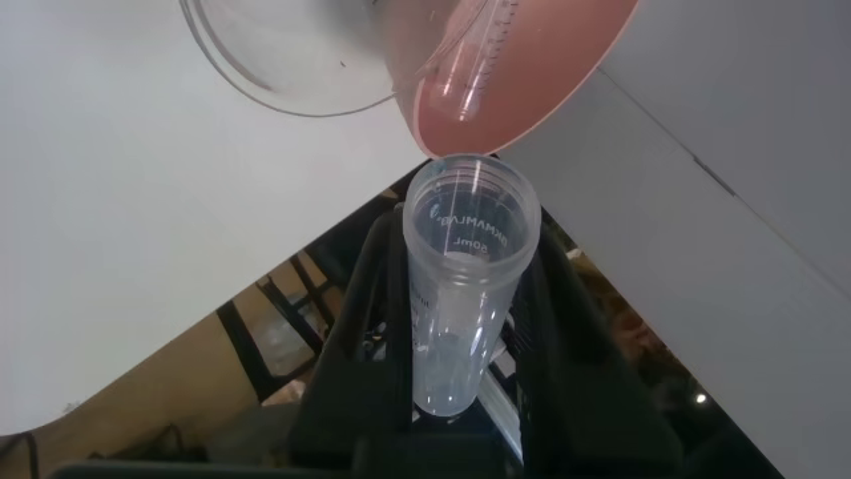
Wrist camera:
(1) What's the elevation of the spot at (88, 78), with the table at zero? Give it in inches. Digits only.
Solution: 0.0
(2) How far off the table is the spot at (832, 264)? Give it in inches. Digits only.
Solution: 10.4
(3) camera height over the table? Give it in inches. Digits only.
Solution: 7.1
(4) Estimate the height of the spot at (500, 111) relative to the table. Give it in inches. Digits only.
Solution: 2.2
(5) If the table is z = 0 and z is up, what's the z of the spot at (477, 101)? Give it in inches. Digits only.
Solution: 1.7
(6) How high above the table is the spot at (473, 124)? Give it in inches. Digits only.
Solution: 2.2
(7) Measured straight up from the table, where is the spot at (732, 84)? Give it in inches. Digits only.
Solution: 5.0
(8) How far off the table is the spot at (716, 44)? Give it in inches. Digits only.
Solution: 4.0
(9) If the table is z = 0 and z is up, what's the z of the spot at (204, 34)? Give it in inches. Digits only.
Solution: 0.0
